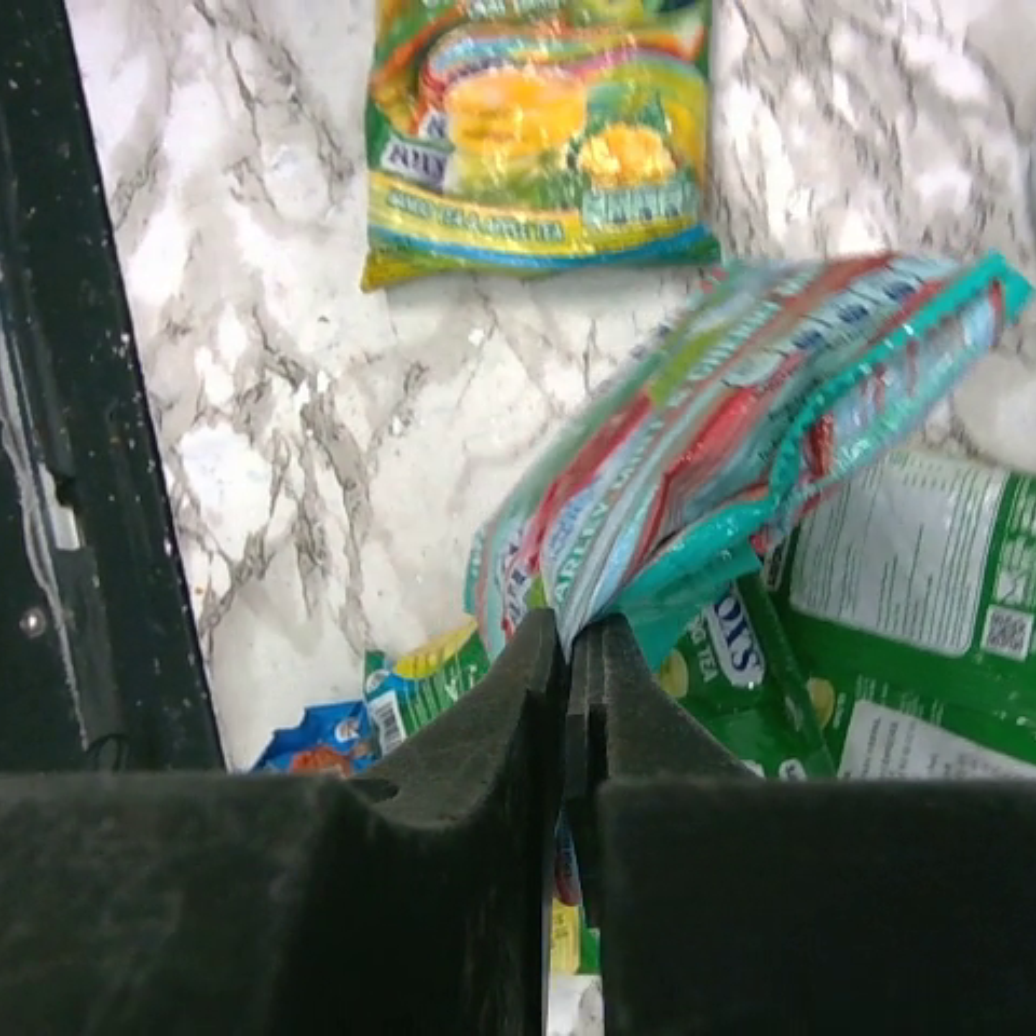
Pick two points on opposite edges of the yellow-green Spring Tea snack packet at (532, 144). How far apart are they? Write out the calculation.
Physical span ≈ 12.1 cm
Edge pixels: (367, 144), (706, 144)
Span in the image = 706 - 367 = 339 px
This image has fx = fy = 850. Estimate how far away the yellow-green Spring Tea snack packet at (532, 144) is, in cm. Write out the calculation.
Depth = focal length × physical span / span in the image = 850 × 12.1 / 339 = 30.3 cm
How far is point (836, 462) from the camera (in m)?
0.137
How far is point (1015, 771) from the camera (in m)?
0.227
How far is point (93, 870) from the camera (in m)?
0.032
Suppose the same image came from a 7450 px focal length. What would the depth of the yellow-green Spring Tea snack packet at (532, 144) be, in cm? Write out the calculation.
Depth = focal length × physical span / span in the image = 7450 × 12.1 / 339 = 265.9 cm
